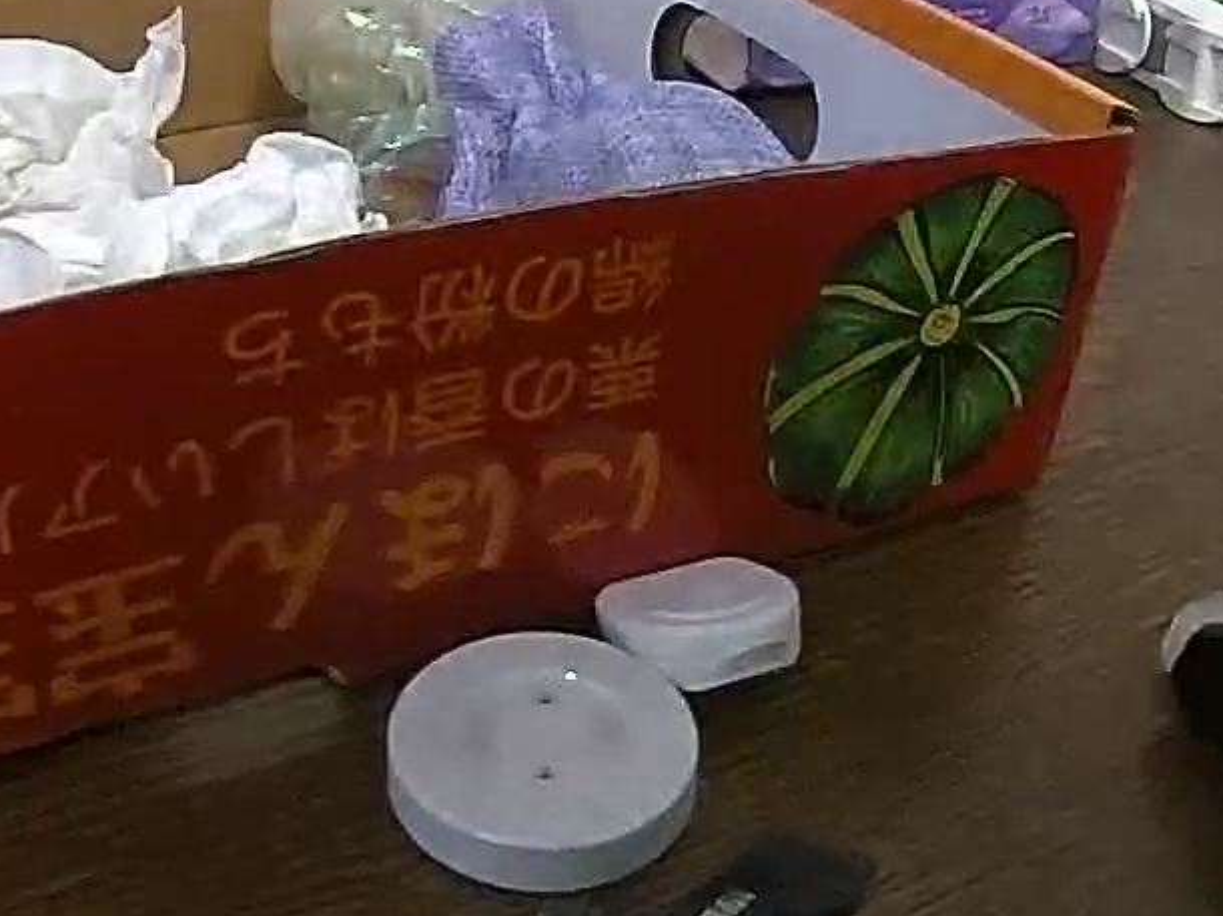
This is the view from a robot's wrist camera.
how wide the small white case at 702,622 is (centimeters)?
roughly 2.6 cm
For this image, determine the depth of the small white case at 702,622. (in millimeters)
Close to 207 mm.
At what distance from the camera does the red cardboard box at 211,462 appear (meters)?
Looks like 0.169 m.
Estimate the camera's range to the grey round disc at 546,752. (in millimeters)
Depth: 187 mm.
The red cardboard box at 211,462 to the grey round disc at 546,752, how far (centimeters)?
Just about 5.5 cm.
